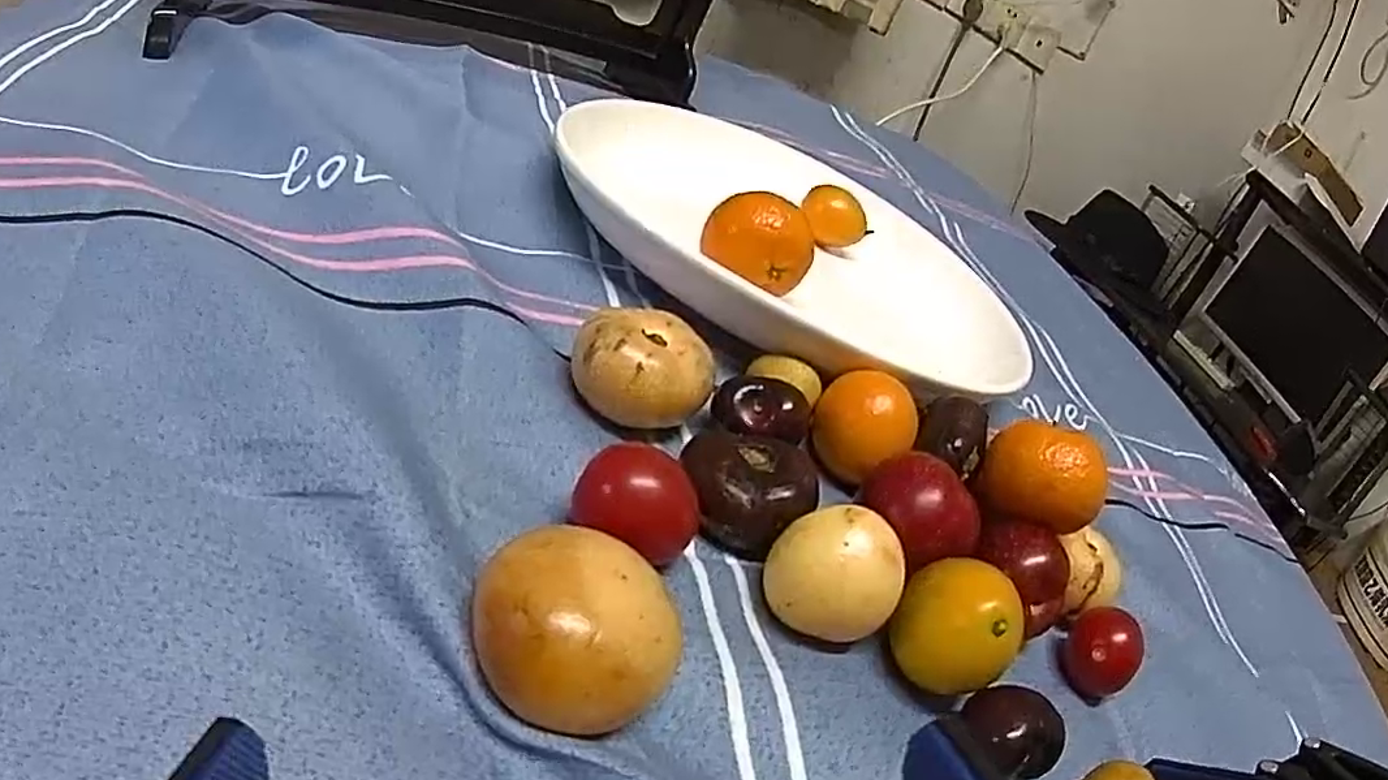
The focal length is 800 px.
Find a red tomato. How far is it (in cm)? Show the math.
Location: (636, 495)
Opposite edges: (583, 469), (697, 528)
Size in pixels = √((697 − 583)² + (528 − 469)²) = 128 px
Real size ≈ 3.2 cm
Distance from the camera = focal length × real size / size in pixels = 800 × 3.2 / 128 = 20.0 cm
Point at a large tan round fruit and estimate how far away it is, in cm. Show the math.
Location: (578, 636)
Opposite edges: (519, 537), (627, 721)
Size in pixels = √((627 − 519)² + (721 − 537)²) = 213 px
Real size ≈ 4.3 cm
Distance from the camera = focal length × real size / size in pixels = 800 × 4.3 / 213 = 16.2 cm
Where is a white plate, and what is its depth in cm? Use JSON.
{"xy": [896, 301], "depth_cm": 40.7}
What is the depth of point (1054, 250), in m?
1.24
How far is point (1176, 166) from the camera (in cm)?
124.2
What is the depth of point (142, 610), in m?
0.15
